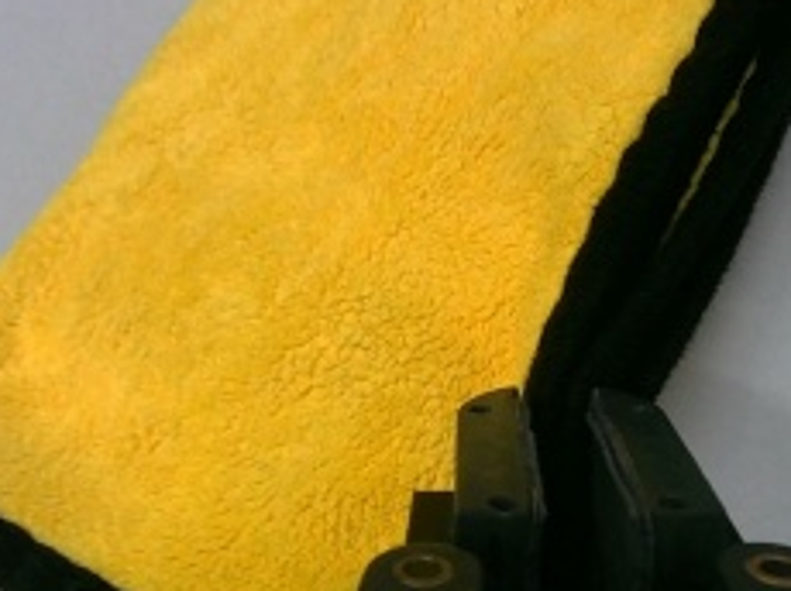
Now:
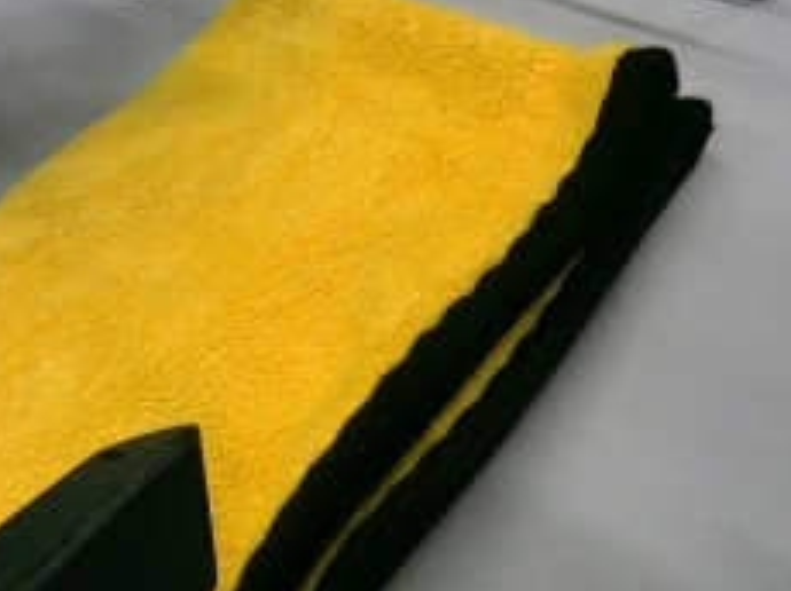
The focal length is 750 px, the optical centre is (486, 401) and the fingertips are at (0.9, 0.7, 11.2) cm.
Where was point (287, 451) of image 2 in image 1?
[517, 324]
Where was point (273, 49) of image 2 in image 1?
out of view
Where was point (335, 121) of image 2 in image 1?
out of view
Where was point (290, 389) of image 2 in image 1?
[494, 258]
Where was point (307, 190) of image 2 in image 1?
[435, 44]
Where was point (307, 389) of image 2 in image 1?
[513, 254]
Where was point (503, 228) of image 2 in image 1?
[681, 19]
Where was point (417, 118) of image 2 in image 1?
out of view
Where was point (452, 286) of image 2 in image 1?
[643, 92]
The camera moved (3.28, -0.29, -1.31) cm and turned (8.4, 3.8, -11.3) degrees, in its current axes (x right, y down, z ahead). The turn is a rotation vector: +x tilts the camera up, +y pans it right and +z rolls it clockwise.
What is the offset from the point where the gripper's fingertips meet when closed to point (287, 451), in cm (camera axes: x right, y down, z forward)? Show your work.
In image 1: (517, 324)
Lens distortion: small
Without the rotation = (517, 324) rotated by (-8.4, -3.8, 11.3) degrees = (471, 436)
Disparity in x = 471 - 287 = 184 px
Pixels from centre = 471 - 486 = -15 px
Depth = (focal length * move right - pixels from centre * move ahead) / disparity = (750 * 3.28 - (-15) * (-1.31)) / 184 = (2460 - 19.65) / 184 = 2440.35 / 184 = 13.3 cm
Right of the camera = (x - centre x) * depth / focal length = (287 - 486) * 13.3 / 750 = -3.5 cm
Down from the camera = (y - centre y) * depth / focal length = (451 - 401) * 13.3 / 750 = 0.9 cm
Offset = (right, down, depth) - fingertips = (-3.5, 0.9, 13.3) - (0.9, 0.7, 11.2) = (-4.4, 0.2, 2.1) cm
Between the fingers? no
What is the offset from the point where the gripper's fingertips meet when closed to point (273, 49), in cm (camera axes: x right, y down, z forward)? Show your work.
In image 1: out of view, so can't triangulate
Depth ≈ 20.6 cm
Right of the camera = (x - centre x) * depth / focal length = (273 - 486) * 20.6 / 750 = -5.9 cm
Down from the camera = (y - centre y) * depth / focal length = (49 - 401) * 20.6 / 750 = -9.7 cm
Offset = (right, down, depth) - fingertips = (-5.9, -9.7, 20.6) - (0.9, 0.7, 11.2) = (-6.8, -10.4, 9.4) cm
Between the fingers? no
